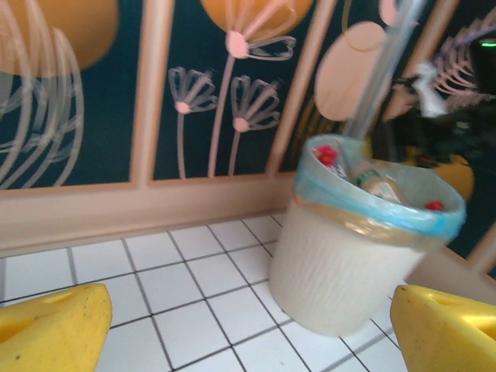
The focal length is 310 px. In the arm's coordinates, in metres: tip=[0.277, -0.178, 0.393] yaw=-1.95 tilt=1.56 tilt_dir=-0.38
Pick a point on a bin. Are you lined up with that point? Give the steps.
Bin: pixel (350, 243)
Spot straight below the gripper: below the picture
Offset right in the picture ~ 0.192 m
Offset up in the picture ~ 0.285 m
Picture right, in the arm's axes = (cos(yaw), sin(yaw)) = (cos(-1.95), sin(-1.95)) = (-0.370, -0.929)
Picture up, in the arm's axes = (-sin(yaw), cos(yaw)) = (0.929, -0.370)
Move = offset right * picture right + offset up * picture up = 0.192 * (-0.370, -0.929) + 0.285 * (0.929, -0.370) = (0.194, -0.284) m
Target = tip + move = (0.277, -0.178) + (0.194, -0.284) = (0.471, -0.462) m
Length of the move = sqrt(0.194**2 + (-0.284)**2) = 0.344 m
Lined up (within 0.02 m)? 0.344 >= 0.02, so no
